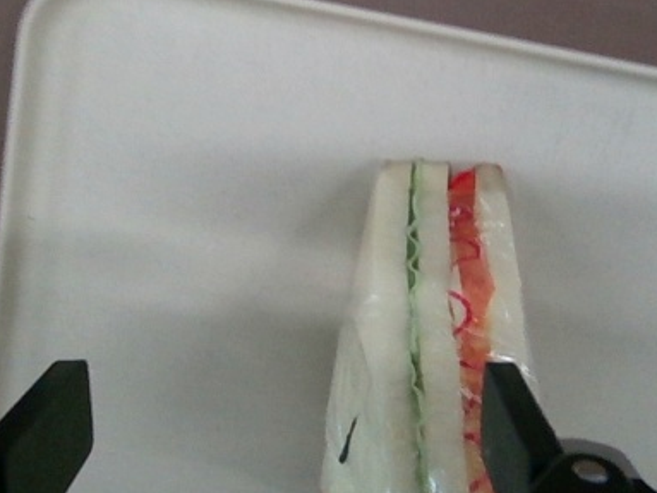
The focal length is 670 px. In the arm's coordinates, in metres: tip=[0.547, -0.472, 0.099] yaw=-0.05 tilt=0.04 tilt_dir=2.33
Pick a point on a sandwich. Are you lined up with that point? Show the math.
Sandwich: pixel (417, 375)
Going straight down, the gripper lands at: (316, 255)
Gap right in the image ≈ 0.034 m
Gap up in the image ≈ -0.020 m
Image right, in the arm's axes = (cos(yaw), sin(yaw)) = (cos(-0.05), sin(-0.05)) = (0.999, -0.050)
Image up, in the arm's axes = (-sin(yaw), cos(yaw)) = (0.050, 0.999)
Move = gap right × image right + gap up × image up = 0.034 × (0.999, -0.050) + (-0.020) × (0.050, 0.999) = (0.033, -0.022) m
Goal = tip + move = (0.547, -0.472) + (0.033, -0.022) = (0.580, -0.494) m
Length of the move = √(0.033² + (-0.022)²) = 0.040 m
Lined up (within 0.02 m)? 0.040 ≥ 0.02, so no
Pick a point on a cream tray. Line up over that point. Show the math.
Cream tray: pixel (182, 150)
Going straight down, the gripper lands at: (316, 255)
Gap right in the image ≈ -0.051 m
Gap up in the image ≈ 0.042 m
Image right, in the arm's axes = (cos(yaw), sin(yaw)) = (cos(-0.05), sin(-0.05)) = (0.999, -0.050)
Image up, in the arm's axes = (-sin(yaw), cos(yaw)) = (0.050, 0.999)
Move = gap right × image right + gap up × image up = -0.051 × (0.999, -0.050) + 0.042 × (0.050, 0.999) = (-0.049, 0.045) m
Goal = tip + move = (0.547, -0.472) + (-0.049, 0.045) = (0.498, -0.427) m
Length of the move = √((-0.049)² + 0.045²) = 0.067 m
Lined up before the move (within 0.02 m)? 0.067 ≥ 0.02, so no
